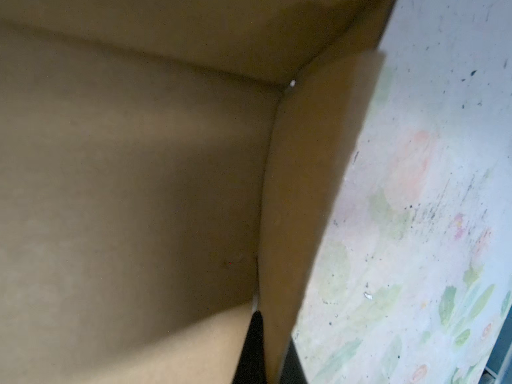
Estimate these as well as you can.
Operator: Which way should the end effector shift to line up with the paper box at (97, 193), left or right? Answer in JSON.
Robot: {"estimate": "left"}
